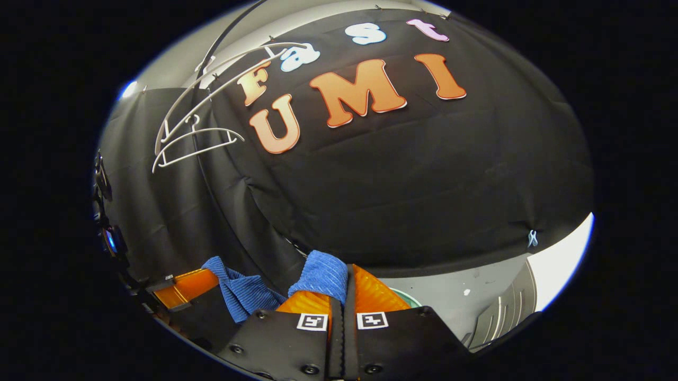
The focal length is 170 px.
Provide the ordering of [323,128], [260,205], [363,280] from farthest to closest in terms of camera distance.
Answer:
[260,205] > [323,128] > [363,280]

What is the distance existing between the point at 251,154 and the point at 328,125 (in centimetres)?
50.4

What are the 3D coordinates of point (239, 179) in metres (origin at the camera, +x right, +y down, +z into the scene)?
(-0.639, -0.112, 0.935)

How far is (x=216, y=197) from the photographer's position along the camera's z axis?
0.85 meters

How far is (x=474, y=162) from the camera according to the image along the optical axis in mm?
602

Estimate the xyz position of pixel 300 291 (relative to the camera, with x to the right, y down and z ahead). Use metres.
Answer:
(-0.027, 0.074, 0.094)

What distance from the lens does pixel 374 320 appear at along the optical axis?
60 millimetres

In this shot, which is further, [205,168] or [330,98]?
[205,168]

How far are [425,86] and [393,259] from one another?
115.1 centimetres

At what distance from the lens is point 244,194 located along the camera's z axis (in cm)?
93.6

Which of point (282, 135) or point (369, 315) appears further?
point (282, 135)

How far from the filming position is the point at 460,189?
67.9cm

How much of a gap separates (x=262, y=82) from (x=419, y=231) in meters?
1.31

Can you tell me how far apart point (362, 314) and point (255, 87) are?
3.708 ft

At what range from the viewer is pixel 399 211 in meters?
0.82

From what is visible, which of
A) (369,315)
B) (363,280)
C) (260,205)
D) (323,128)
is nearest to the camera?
(369,315)

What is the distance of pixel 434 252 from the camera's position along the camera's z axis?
90.4 centimetres

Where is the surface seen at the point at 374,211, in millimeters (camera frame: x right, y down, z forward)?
(179, 101, 858)

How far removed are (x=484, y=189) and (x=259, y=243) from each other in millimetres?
1356

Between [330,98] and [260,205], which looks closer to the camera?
[330,98]

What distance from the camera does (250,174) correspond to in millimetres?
926

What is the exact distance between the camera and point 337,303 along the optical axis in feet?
0.27

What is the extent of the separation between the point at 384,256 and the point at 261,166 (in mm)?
999
